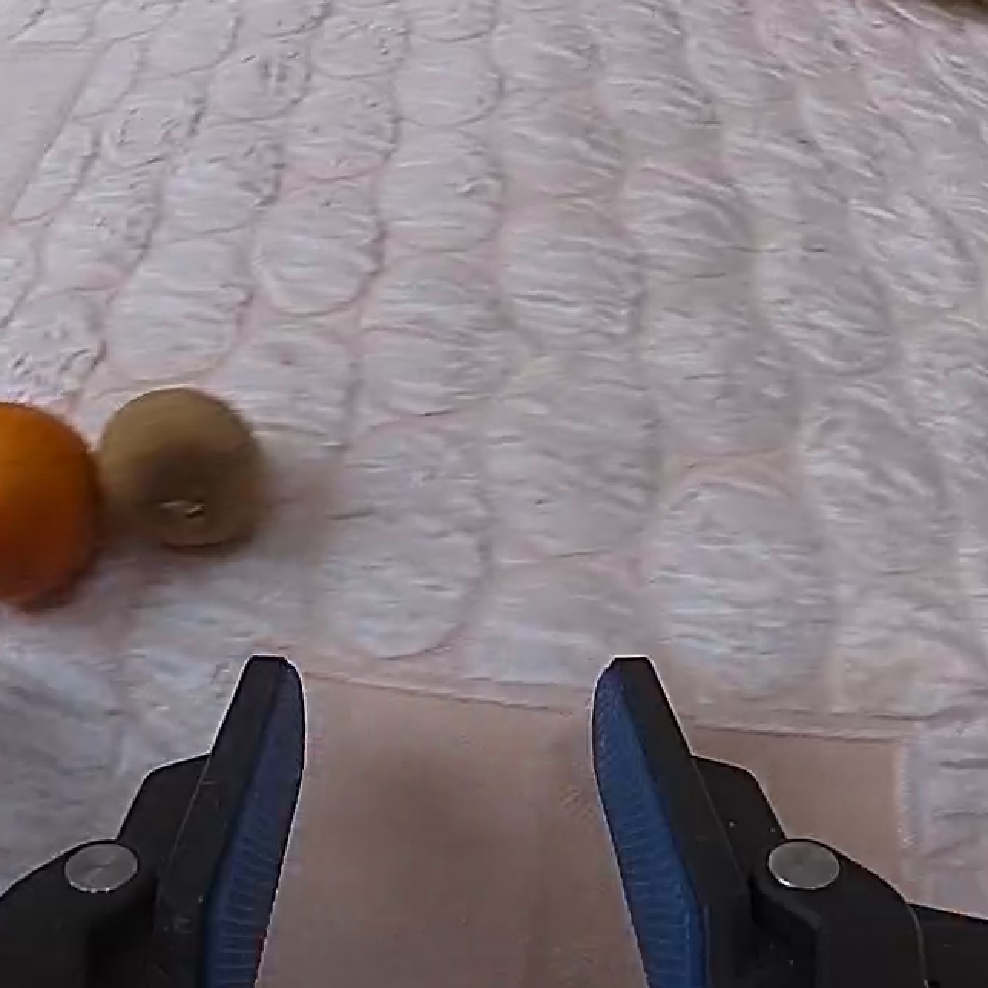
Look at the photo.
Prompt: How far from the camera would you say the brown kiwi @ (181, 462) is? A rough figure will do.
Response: 15 cm

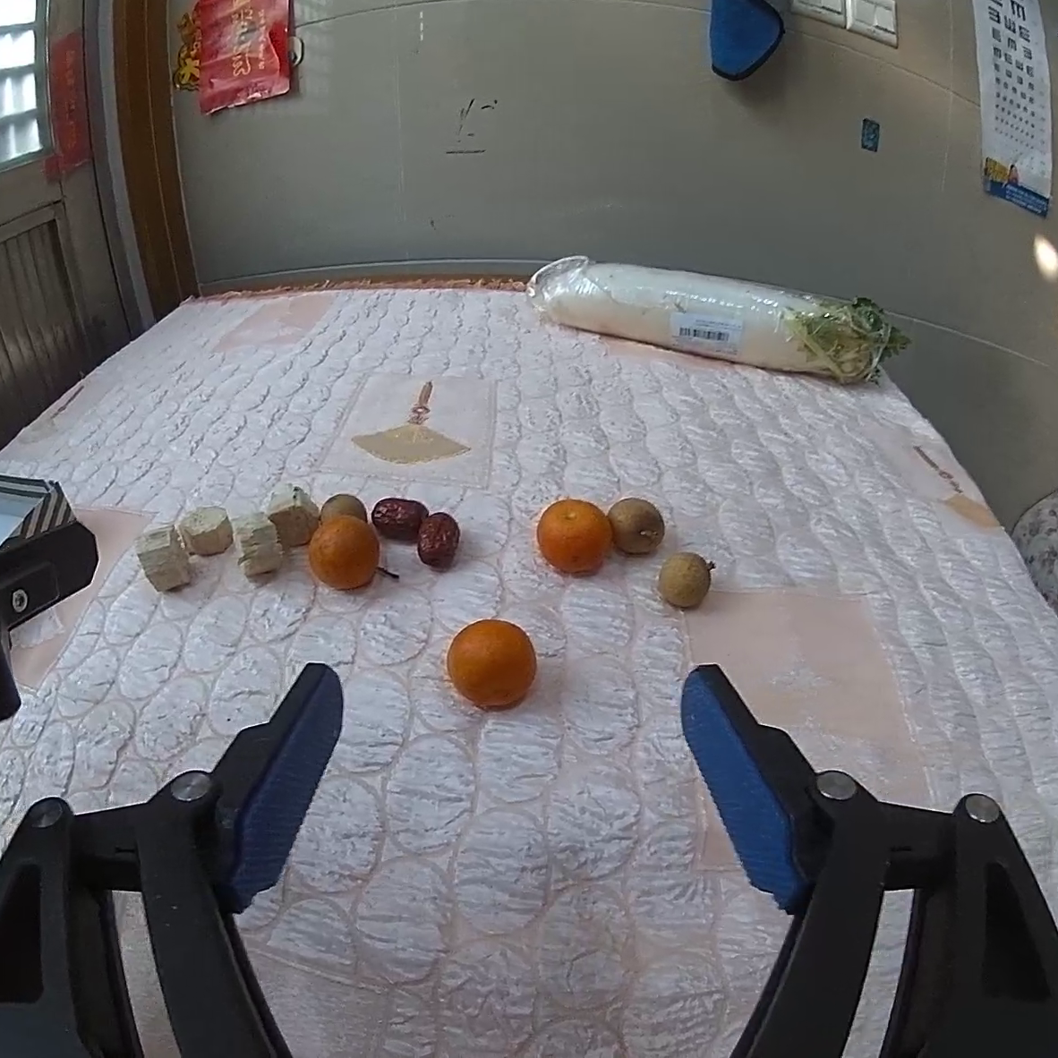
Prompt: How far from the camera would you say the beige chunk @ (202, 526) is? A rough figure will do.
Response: 26 cm

